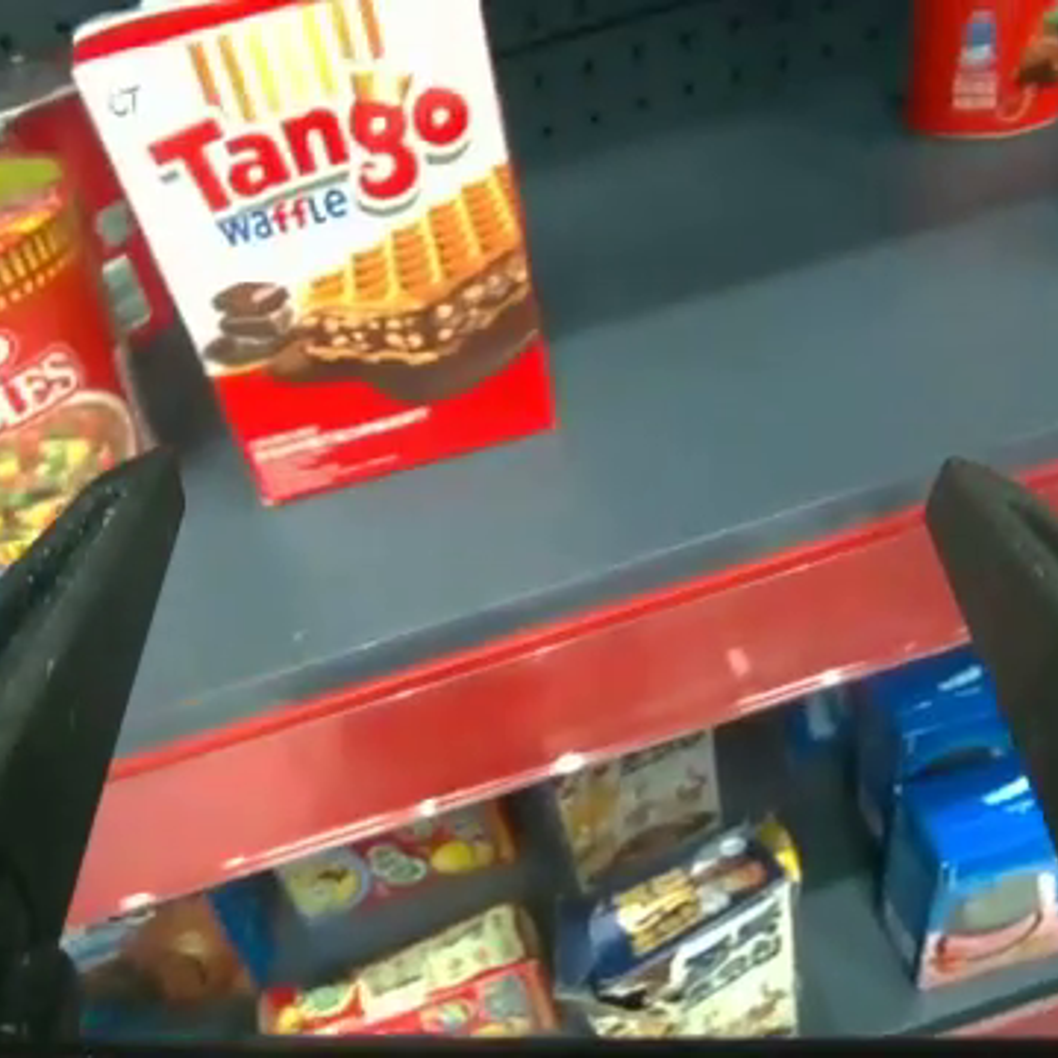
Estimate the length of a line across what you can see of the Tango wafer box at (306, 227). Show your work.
Real span ≈ 9.8 cm
Opposite edges: (161, 266), (513, 172)
Span in pixels = √((513 - 161)² + (266 - 172)²) = 364 px
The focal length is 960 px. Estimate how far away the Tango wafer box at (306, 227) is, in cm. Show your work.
Depth = focal length · real span / span in pixels = 960 · 9.8 / 364 = 25.8 cm
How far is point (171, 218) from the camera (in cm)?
24.6
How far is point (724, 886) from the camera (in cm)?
46.0
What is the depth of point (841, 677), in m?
0.265
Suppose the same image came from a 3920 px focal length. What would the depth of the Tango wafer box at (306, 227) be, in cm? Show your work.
Depth = focal length · real span / span in pixels = 3920 · 9.8 / 364 = 105.5 cm
